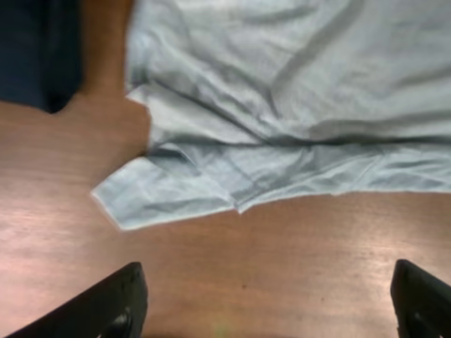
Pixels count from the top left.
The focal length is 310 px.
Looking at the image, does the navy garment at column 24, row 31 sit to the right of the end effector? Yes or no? No.
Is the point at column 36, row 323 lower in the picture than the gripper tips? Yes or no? Yes.
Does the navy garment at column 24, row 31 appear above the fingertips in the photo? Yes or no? Yes.
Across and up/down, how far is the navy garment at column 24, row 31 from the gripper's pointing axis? Left: 14.0 centimetres; up: 6.7 centimetres.
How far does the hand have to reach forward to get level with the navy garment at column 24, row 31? 11.7 centimetres.
